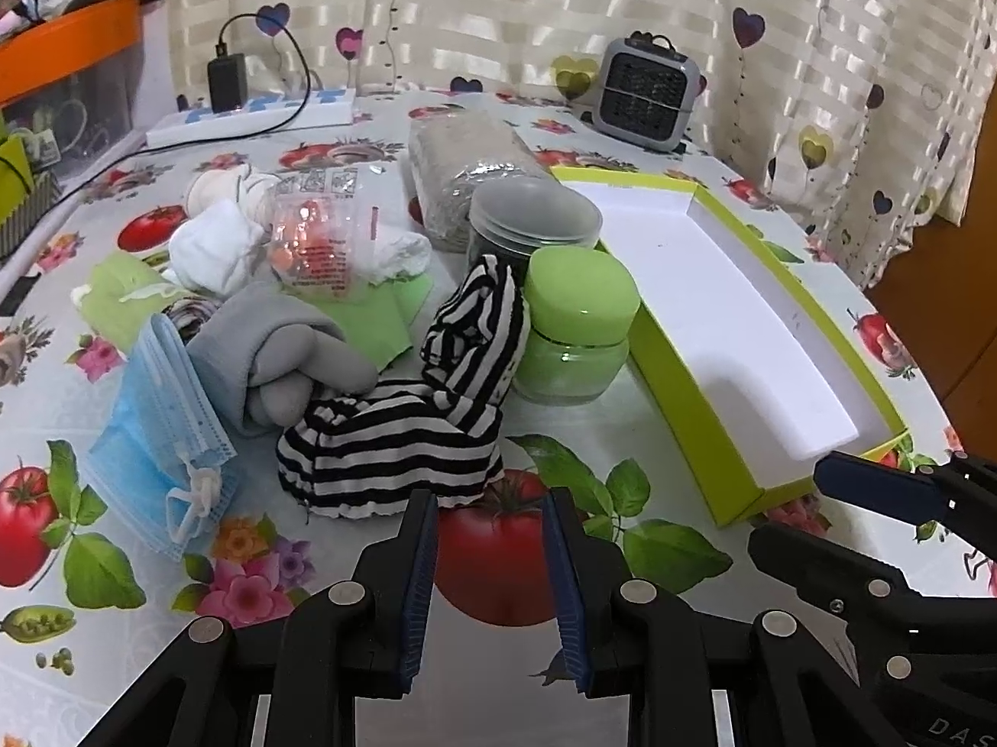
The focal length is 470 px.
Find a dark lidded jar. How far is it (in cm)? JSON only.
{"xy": [534, 222], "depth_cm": 22.1}
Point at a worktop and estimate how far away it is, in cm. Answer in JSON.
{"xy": [749, 580], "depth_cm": 17.0}
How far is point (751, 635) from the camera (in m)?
0.066
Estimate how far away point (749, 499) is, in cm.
16.7
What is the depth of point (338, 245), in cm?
23.6
